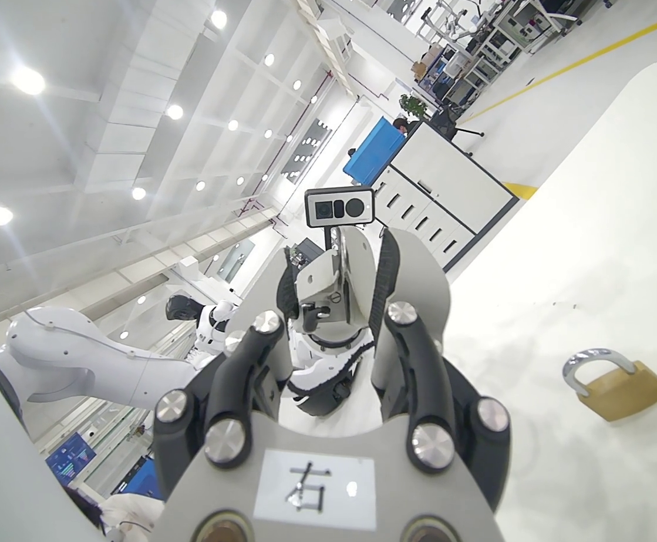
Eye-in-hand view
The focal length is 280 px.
(1) What's the range from the camera to the surface at (138,113)?
Solution: 3.02 m
(2) From where the camera stands, is the surface at (176,9) or the surface at (263,217) closer?
Solution: the surface at (176,9)
(3) Does the surface at (57,269) lie farther from the camera than the surface at (171,191)? Return a boolean.
Solution: false
(4) depth from camera for the surface at (65,448)
Solution: 4.04 m
